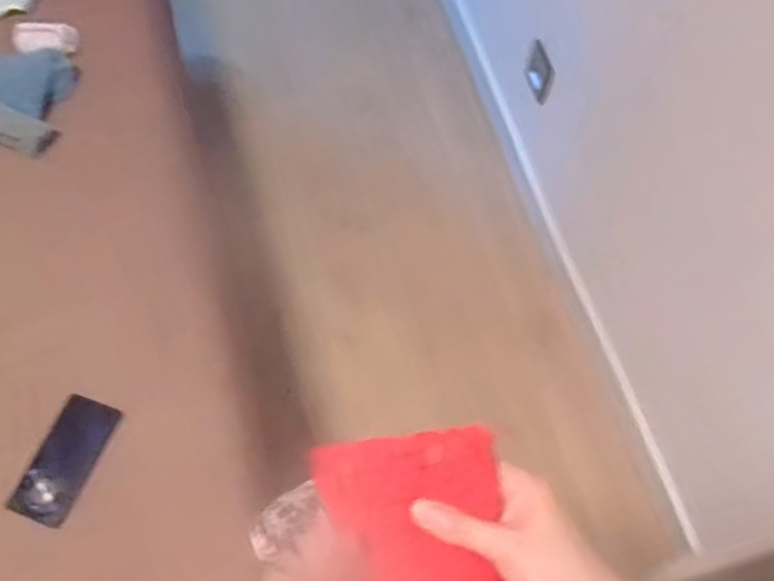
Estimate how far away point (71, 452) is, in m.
0.911
